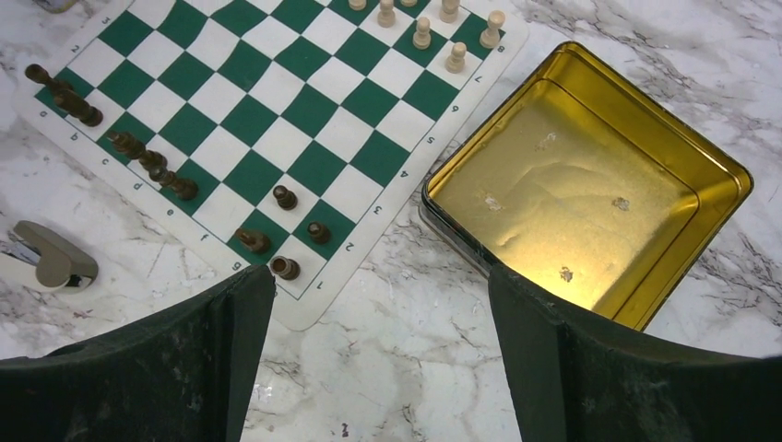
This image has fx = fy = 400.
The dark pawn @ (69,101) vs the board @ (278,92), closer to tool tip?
the board
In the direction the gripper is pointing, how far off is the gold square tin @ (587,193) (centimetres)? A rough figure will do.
~15cm
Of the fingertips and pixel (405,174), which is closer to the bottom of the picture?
the fingertips
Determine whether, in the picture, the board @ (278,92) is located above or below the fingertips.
above
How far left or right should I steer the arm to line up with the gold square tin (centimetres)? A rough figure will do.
right by 16cm
